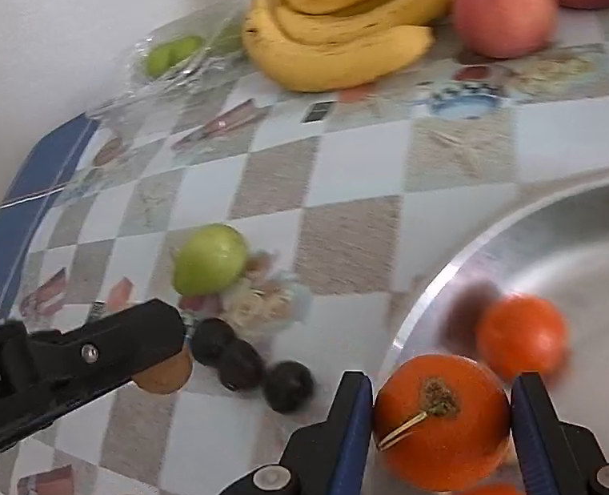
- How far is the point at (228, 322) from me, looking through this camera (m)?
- 0.302 m.
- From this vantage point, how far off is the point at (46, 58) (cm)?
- 63.4 cm.
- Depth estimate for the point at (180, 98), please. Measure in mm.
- 527 mm.
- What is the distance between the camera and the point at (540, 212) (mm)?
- 197 mm.
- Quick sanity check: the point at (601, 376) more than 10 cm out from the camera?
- Yes.
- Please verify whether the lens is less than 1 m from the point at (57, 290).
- Yes.
